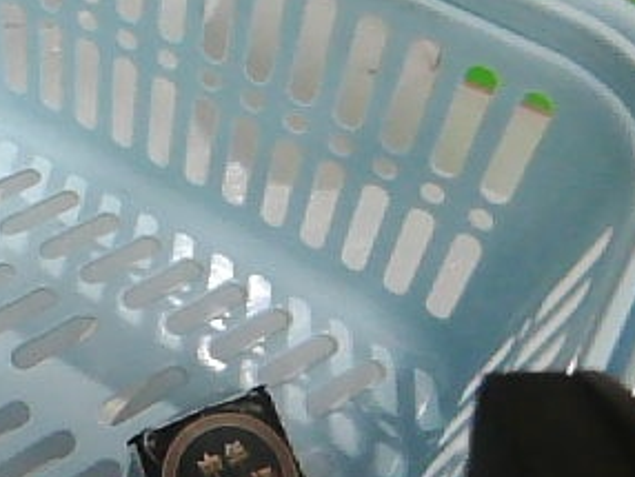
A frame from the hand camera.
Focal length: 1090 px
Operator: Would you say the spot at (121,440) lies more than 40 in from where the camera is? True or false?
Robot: false
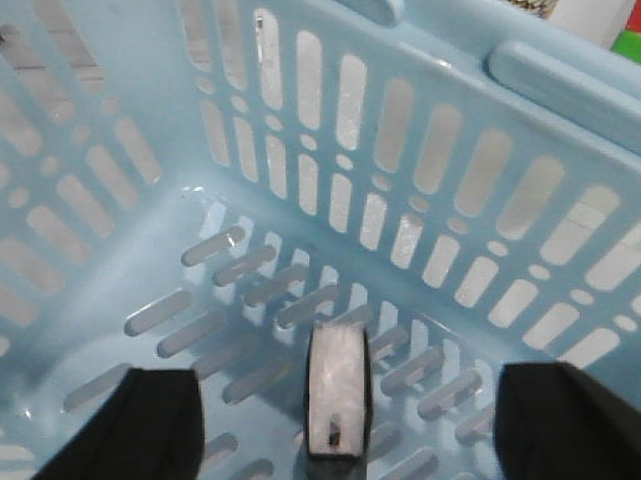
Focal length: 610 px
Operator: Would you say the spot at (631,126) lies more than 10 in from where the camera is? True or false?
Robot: false
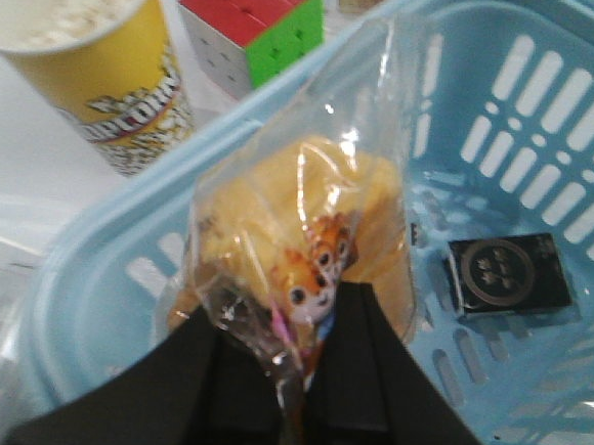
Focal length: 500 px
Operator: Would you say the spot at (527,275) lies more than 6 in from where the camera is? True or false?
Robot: true
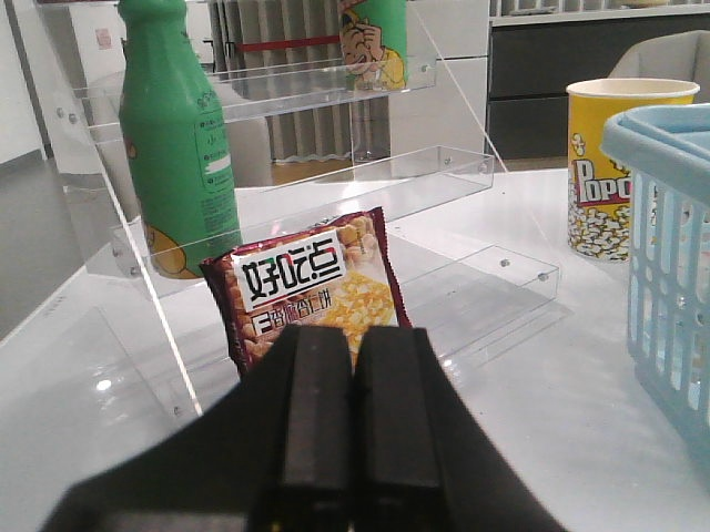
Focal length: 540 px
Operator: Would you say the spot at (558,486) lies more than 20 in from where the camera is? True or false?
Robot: false
